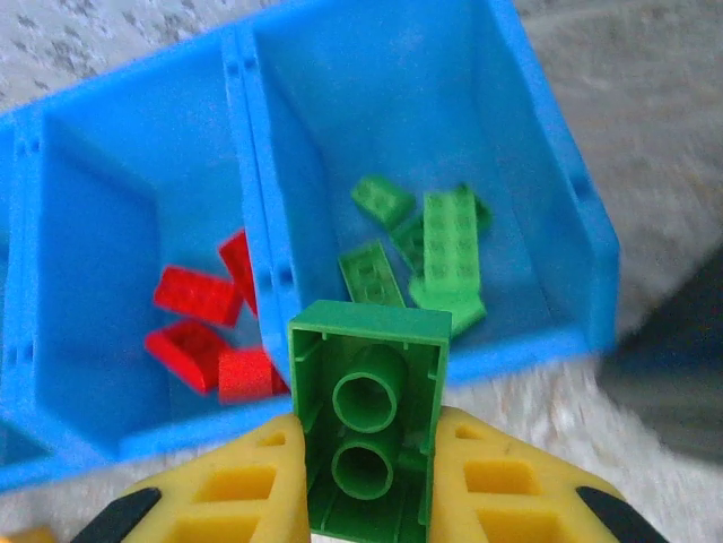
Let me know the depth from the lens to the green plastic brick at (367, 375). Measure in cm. approx. 8.0 centimetres
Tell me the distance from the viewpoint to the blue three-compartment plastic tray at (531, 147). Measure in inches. approx. 8.8 inches
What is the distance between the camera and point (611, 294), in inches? approx. 7.7 inches
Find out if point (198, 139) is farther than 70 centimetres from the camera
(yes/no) no
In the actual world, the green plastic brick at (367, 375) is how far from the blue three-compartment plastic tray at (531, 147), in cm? approx. 18.7 centimetres
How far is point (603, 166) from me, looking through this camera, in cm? approx. 30.5 centimetres
